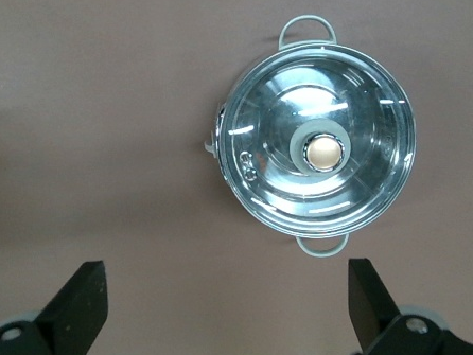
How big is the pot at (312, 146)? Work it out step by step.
True size ≈ 24.0 cm
Edge pixels: (251, 214), (381, 65)
Size in pixels = √((381 − 251)² + (214 − 65)²) = 198 px
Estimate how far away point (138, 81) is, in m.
0.625
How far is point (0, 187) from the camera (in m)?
0.645
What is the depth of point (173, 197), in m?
0.646
